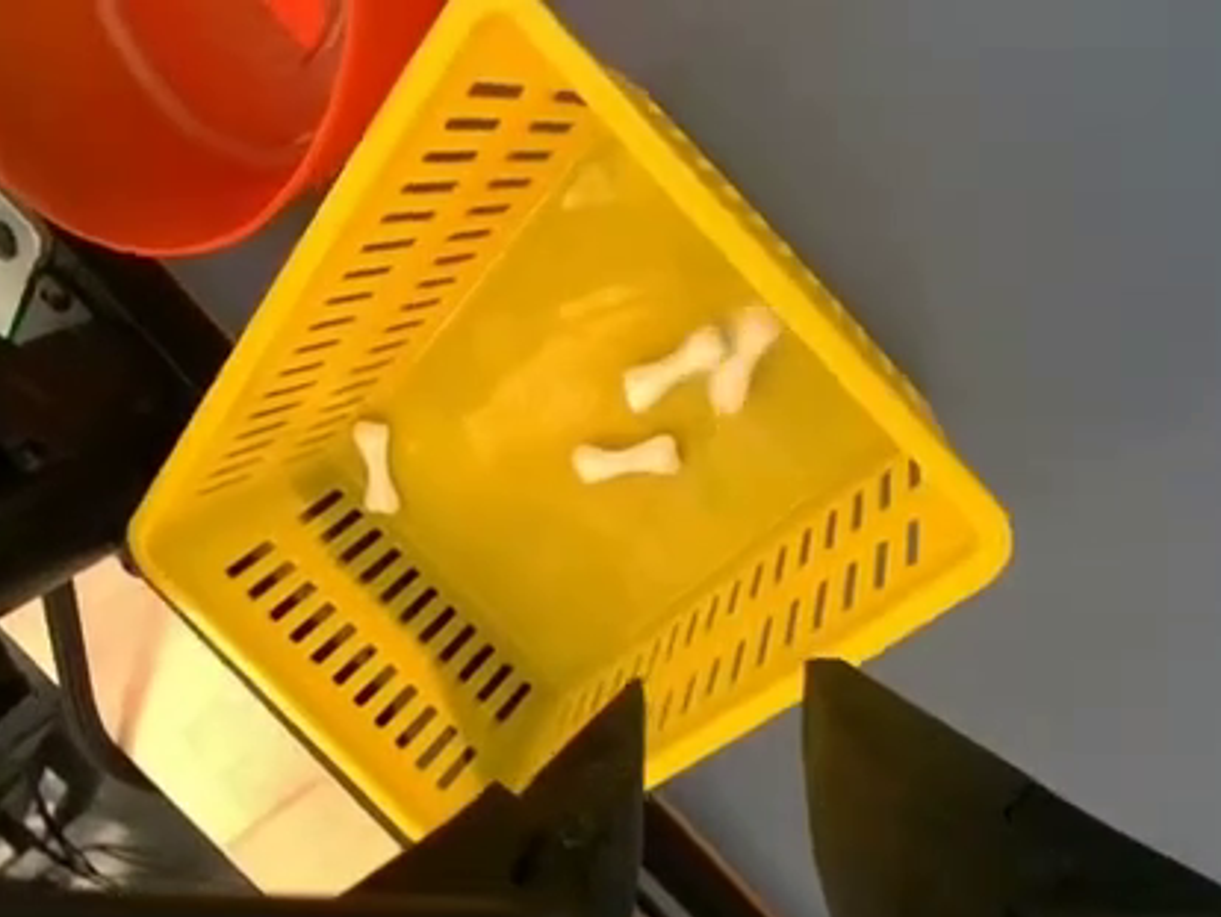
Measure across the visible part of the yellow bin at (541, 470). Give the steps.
Actual size ≈ 11.2 cm
Edge pixels: (302, 240), (766, 719)
Size in pixels = √((766 − 302)² + (719 − 240)²) = 667 px
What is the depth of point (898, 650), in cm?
21.7
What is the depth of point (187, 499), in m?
0.21
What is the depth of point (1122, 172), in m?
0.16
